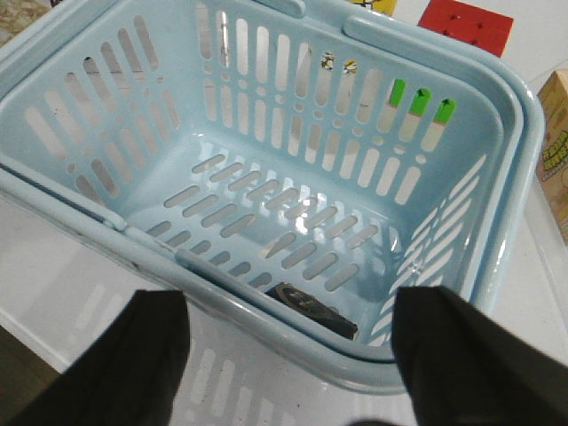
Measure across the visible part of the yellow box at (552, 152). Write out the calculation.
True size ≈ 13.8 cm
Opposite edges: (552, 73), (552, 212)
Size in the image = 212 - 73 = 139 px
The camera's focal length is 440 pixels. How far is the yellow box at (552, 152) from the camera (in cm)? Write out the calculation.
Depth = focal length · true size / size in the image = 440 · 13.8 / 139 = 43.7 cm
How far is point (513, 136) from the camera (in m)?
0.255
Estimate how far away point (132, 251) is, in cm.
20.6
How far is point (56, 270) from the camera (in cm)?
39.8
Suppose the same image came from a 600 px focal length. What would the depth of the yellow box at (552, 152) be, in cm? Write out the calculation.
Depth = focal length · true size / size in the image = 600 · 13.8 / 139 = 59.6 cm
